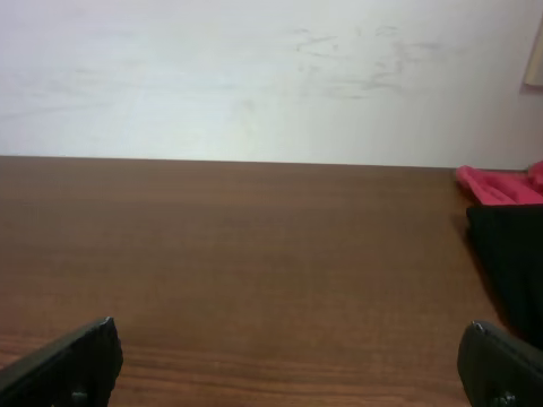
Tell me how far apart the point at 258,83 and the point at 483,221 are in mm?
375

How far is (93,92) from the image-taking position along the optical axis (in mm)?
603

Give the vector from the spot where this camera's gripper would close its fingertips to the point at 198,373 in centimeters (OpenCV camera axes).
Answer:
(-6.0, 9.5, 18.6)

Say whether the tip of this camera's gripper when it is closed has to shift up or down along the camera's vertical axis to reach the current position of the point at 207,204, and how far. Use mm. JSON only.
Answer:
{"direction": "up", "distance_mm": 34}

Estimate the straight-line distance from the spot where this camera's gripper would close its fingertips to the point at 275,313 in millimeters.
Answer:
246

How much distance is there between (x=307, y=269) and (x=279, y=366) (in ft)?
0.39

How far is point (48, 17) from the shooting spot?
0.56 meters

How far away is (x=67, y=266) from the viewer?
1.300ft

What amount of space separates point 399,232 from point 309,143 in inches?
9.41

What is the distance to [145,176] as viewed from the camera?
58.9 cm

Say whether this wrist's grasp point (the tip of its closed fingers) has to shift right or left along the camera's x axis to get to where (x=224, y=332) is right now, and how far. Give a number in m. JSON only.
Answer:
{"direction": "left", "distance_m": 0.044}

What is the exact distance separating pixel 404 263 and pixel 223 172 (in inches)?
12.84

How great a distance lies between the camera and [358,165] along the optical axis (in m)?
0.62

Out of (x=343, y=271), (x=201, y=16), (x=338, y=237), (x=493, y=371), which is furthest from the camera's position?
(x=201, y=16)

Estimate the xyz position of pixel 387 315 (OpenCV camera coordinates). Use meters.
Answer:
(0.105, 0.102, 0.327)

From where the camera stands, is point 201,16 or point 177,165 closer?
point 201,16

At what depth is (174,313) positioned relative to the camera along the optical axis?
33.5cm

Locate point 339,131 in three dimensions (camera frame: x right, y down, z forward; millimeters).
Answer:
(113, -118, 600)

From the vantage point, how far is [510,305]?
0.31 metres

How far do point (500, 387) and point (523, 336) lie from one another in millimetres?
281

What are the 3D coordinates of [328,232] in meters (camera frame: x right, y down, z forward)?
(0.070, 0.035, 0.446)

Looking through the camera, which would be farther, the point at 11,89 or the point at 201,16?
the point at 11,89

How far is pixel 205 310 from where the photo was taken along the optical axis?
33.8 cm

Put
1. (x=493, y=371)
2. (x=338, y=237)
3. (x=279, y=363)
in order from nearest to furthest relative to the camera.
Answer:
1. (x=493, y=371)
2. (x=279, y=363)
3. (x=338, y=237)

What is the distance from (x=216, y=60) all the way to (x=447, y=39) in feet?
1.13

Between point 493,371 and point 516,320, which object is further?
point 516,320

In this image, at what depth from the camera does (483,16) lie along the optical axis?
0.50 m
